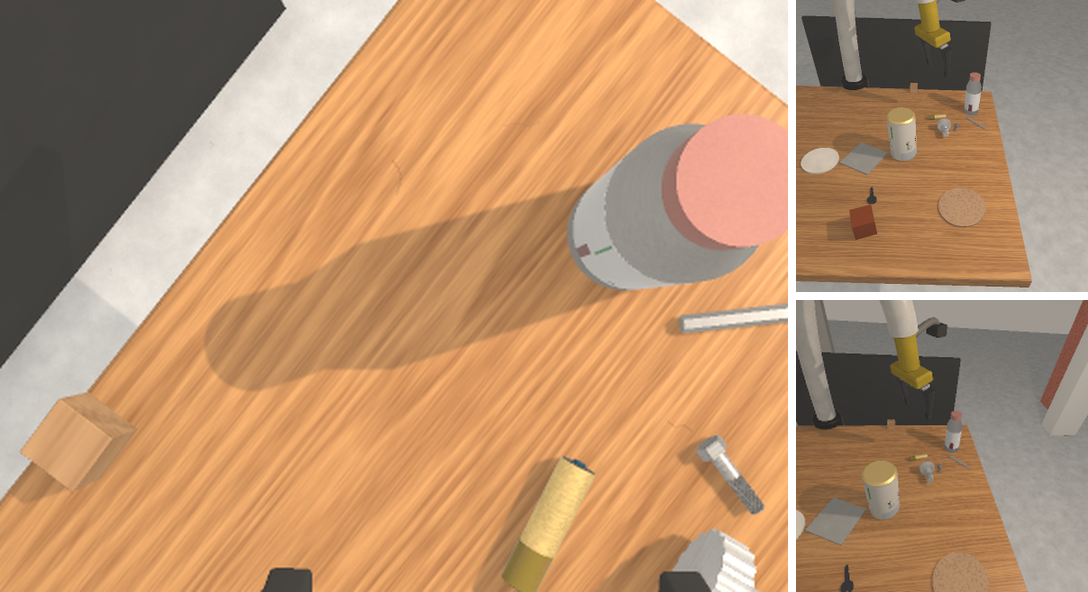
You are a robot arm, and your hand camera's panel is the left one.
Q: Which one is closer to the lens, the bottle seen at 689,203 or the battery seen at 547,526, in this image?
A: The bottle
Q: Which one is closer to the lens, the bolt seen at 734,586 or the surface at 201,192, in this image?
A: The bolt seen at 734,586
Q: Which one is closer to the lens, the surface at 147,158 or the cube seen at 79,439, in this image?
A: The cube seen at 79,439
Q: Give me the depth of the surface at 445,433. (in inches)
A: Roughly 12.0 inches
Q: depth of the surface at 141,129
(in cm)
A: Roughly 83.6 centimetres
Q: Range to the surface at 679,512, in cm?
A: Roughly 29.8 centimetres
